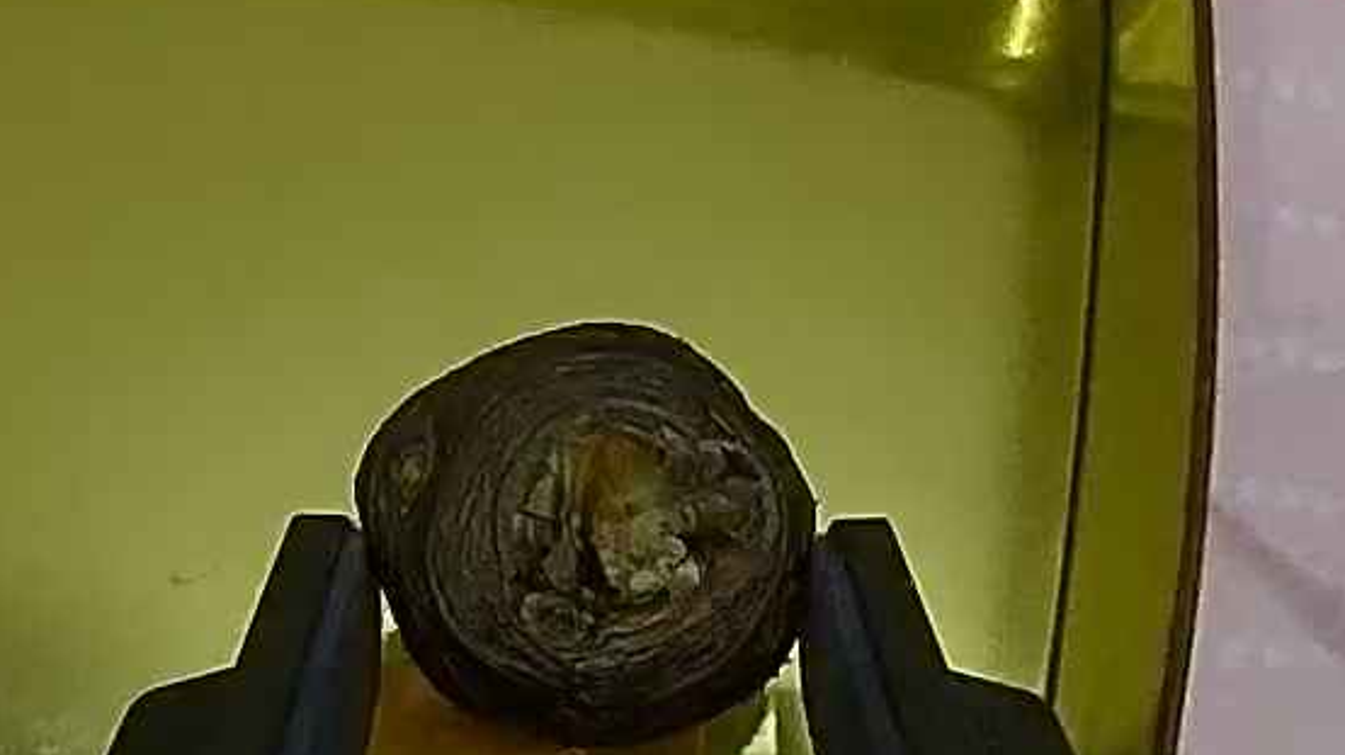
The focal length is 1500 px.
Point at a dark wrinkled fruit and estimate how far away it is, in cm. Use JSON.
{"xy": [588, 530], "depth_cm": 11.0}
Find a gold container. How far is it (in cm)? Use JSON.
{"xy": [35, 27], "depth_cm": 20.6}
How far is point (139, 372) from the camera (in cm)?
18.0
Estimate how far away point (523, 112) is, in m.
0.20
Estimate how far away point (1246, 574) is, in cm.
16.1
